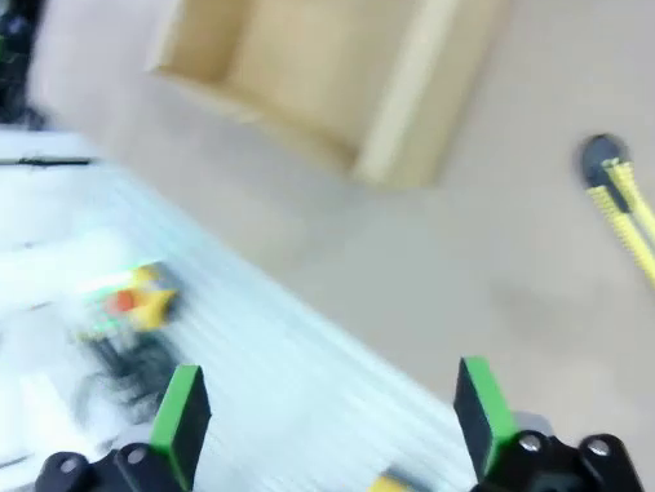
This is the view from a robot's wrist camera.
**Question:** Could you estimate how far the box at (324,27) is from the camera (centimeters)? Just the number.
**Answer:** 37.7

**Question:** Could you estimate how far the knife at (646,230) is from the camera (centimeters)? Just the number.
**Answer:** 26.8

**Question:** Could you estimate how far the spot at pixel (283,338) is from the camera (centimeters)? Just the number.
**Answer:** 63.1

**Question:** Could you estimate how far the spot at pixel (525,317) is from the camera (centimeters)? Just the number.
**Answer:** 32.6

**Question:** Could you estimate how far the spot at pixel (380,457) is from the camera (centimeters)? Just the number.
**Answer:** 56.8

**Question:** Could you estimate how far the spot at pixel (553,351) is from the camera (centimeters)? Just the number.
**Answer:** 31.7

